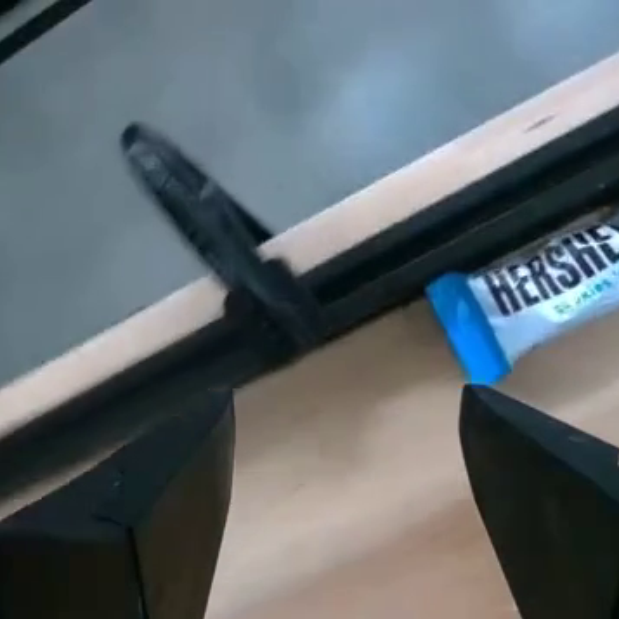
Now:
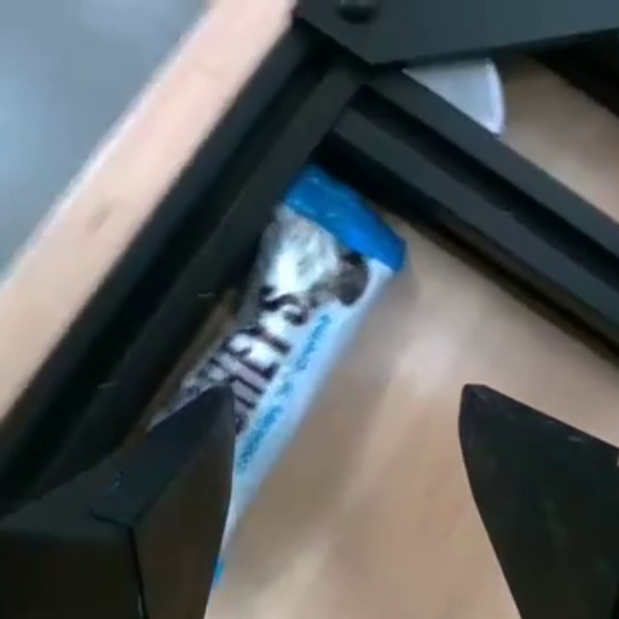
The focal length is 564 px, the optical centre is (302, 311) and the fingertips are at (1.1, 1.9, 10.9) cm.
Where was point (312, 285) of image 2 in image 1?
out of view
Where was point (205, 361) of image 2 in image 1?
[572, 234]
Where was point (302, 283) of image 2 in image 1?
out of view
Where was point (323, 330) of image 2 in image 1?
out of view
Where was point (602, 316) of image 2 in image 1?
out of view
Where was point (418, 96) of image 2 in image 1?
out of view
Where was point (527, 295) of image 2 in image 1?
out of view
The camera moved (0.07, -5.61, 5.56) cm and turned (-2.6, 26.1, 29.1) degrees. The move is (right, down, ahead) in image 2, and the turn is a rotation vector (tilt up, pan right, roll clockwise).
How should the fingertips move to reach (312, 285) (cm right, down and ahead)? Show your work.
Match in image 1: out of view, so can't triangulate
Depth ≈ 11.9 cm
Right of the camera = (x − centre x) × depth / focal length = (312 − 302) × 11.9 / 564 = 0.2 cm
Down from the camera = (y − centre y) × depth / focal length = (285 − 311) × 11.9 / 564 = -0.5 cm
Offset = (right, down, depth) − fingertips = (0.2, -0.5, 11.9) − (1.1, 1.9, 10.9) = (-0.9, -2.4, 1.0) cm
Between the fingers? no
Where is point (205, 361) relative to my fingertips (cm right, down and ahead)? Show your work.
Match in image 1: (572, 234)
Lens distortion: small
With the camera's turn undone = (572, 234) rotated by (2.6, -26.1, -29.1) degrees = (237, 164)
Disparity in y = 164 − 361 = -197 px
Pixels from centre = 164 − 311 = -147 px
Depth = (focal length × move down − pixels from centre × move ahead) / disparity = (564 × (-5.61) − (-147) × 5.56) / (-197) = (-3164.04 − (-817.32)) / (-197) = -2346.72 / (-197) = 11.9 cm
Right of the camera = (x − centre x) × depth / focal length = (205 − 302) × 11.9 / 564 = -2.0 cm
Down from the camera = (y − centre y) × depth / focal length = (361 − 311) × 11.9 / 564 = 1.1 cm
Offset = (right, down, depth) − fingertips = (-2.0, 1.1, 11.9) − (1.1, 1.9, 10.9) = (-3.1, -0.8, 1.0) cm
Between the fingers? maybe
